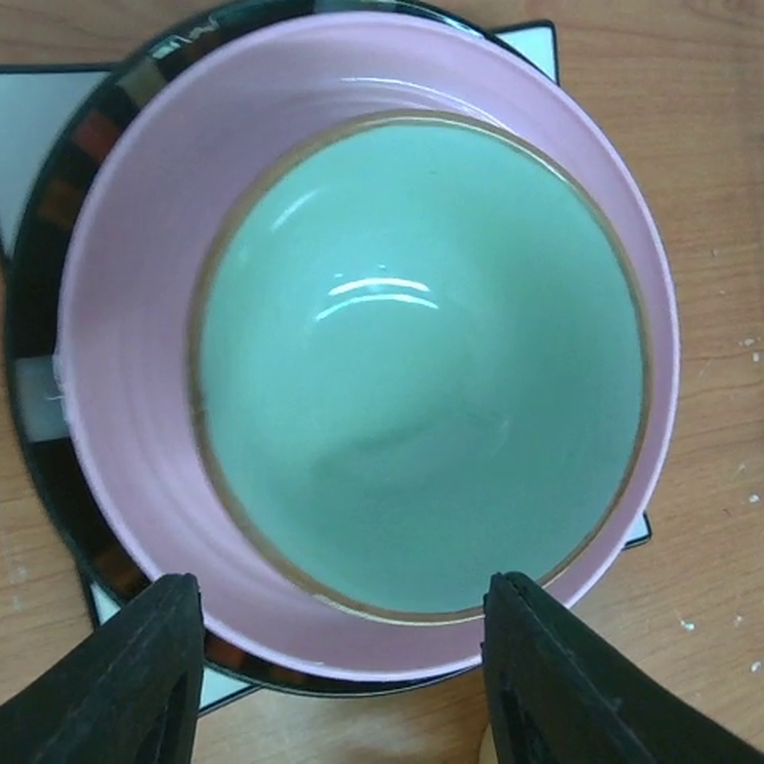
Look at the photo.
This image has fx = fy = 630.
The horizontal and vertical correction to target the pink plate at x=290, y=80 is 0.015 m to the left and 0.076 m up.
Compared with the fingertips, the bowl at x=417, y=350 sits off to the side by 0.023 m to the right.
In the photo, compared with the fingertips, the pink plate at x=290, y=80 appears higher.
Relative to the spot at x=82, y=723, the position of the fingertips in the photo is higher.
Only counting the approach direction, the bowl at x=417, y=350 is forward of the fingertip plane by 0.099 m.
